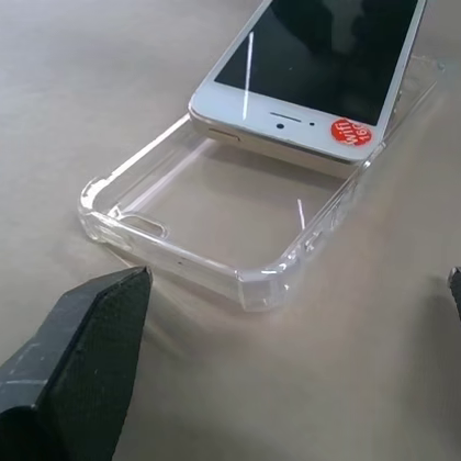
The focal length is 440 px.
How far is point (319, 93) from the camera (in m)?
0.133
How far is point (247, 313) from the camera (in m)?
0.104
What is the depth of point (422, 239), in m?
0.119
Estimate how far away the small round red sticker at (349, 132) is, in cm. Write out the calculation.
True span ~ 1.2 cm
Edge pixels: (330, 128), (371, 138)
Apparent span = sqrt((371 - 330)**2 + (138 - 128)**2) = 42 px
Distance from the camera = focal length * true span / apparent span = 440 * 1.2 / 42 = 12.6 cm
